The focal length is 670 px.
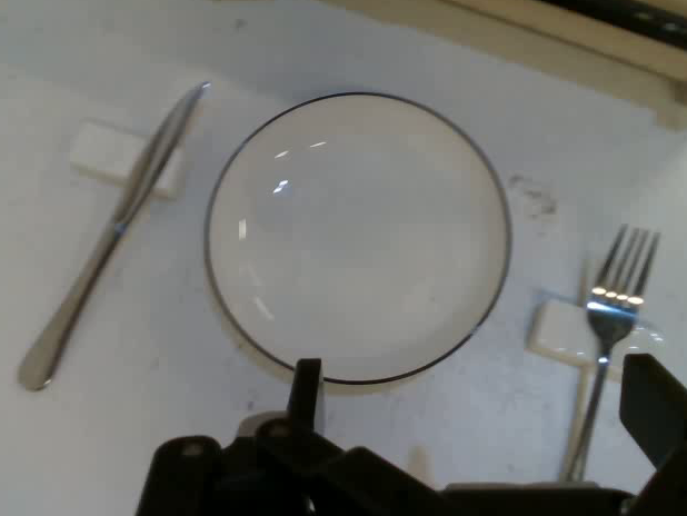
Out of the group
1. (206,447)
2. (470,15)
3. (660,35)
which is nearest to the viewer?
(206,447)

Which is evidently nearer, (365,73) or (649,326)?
(649,326)

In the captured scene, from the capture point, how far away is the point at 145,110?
1.537ft

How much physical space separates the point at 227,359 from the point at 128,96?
0.200 metres

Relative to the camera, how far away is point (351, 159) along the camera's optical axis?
44.4 cm

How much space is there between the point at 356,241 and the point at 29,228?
0.709 ft

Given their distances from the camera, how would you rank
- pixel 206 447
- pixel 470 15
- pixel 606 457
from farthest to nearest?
pixel 470 15 > pixel 606 457 > pixel 206 447

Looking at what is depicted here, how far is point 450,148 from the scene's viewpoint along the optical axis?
435 mm

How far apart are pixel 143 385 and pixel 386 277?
0.537 ft

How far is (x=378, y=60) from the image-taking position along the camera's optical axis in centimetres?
47.0

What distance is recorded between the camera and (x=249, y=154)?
426mm

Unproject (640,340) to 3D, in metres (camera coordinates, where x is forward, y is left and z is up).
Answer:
(0.406, -0.178, -0.050)

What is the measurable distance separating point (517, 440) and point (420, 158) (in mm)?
185

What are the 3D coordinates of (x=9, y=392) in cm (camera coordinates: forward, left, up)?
(41.9, 20.6, -8.3)

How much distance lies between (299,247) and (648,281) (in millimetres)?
218

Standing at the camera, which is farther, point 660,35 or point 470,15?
point 470,15

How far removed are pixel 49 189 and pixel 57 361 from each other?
0.117 meters

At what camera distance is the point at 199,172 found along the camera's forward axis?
453 mm

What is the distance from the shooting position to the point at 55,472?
404 millimetres

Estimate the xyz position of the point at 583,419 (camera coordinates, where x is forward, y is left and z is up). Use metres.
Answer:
(0.396, -0.140, -0.095)

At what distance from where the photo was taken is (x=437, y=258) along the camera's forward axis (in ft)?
1.396

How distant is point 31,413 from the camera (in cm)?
41.5

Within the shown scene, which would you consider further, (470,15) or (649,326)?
(470,15)
